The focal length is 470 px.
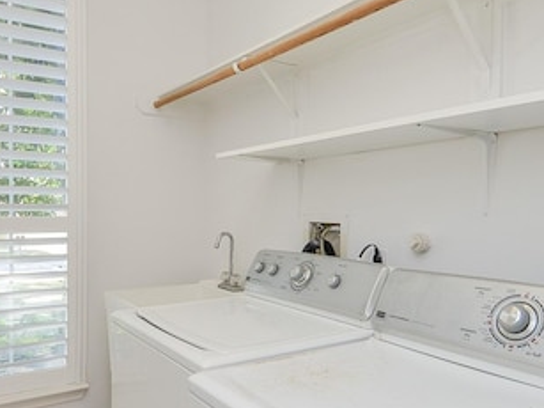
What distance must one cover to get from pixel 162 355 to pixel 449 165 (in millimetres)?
980

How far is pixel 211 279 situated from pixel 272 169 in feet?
2.54

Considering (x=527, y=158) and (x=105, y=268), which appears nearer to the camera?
(x=527, y=158)

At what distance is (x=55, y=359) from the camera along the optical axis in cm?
224

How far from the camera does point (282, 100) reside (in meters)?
1.99

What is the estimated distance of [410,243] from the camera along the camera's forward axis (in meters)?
1.52

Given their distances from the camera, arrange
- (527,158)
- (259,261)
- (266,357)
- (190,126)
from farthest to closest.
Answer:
(190,126)
(259,261)
(527,158)
(266,357)

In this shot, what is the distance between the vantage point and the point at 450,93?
1.44 meters

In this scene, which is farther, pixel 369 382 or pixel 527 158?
pixel 527 158

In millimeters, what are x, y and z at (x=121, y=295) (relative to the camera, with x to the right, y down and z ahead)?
(-682, 416, 2094)

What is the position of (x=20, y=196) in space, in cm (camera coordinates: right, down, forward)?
(-117, -3, 217)

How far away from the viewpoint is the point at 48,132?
2255 millimetres

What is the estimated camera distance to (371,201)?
1.68m

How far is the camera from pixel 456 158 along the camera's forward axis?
142cm

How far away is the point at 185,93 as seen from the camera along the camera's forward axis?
2300 mm

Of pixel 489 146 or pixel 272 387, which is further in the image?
pixel 489 146

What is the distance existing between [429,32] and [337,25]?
0.28 m

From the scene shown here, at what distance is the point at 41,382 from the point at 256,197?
4.48 ft

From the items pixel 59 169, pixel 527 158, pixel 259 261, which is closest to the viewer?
pixel 527 158

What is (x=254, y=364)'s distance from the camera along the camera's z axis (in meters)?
1.01

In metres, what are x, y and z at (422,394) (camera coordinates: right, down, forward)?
(0.28, 0.35, 0.86)

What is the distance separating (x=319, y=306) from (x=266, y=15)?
4.89 feet

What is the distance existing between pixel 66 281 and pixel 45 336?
0.90 feet
